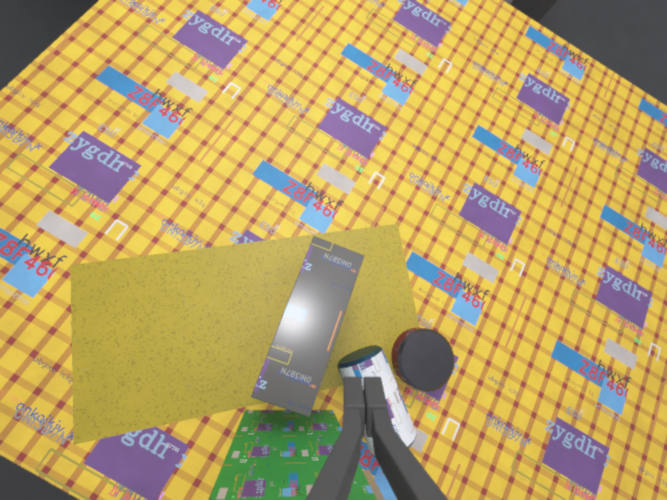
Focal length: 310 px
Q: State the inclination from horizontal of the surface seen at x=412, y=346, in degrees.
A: 1 deg
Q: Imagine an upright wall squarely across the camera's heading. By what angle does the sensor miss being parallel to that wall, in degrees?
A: 76 deg
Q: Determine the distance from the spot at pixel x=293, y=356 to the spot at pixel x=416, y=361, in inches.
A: 7.6 inches
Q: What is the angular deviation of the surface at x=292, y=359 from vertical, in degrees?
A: 90 deg
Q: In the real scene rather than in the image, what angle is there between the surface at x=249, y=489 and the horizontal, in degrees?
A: 90 deg
